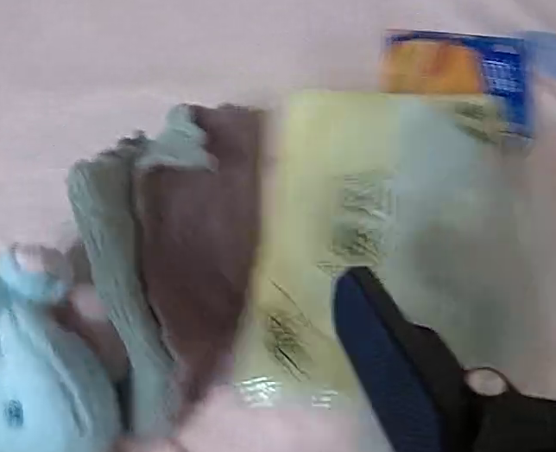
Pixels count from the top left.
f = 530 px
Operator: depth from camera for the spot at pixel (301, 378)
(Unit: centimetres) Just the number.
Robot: 16.7
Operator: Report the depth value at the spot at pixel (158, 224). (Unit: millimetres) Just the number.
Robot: 189
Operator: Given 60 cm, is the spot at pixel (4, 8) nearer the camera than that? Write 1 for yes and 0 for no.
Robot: 1
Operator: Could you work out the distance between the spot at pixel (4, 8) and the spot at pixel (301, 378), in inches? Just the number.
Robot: 13.5
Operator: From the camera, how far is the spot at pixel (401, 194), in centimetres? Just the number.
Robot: 17.3
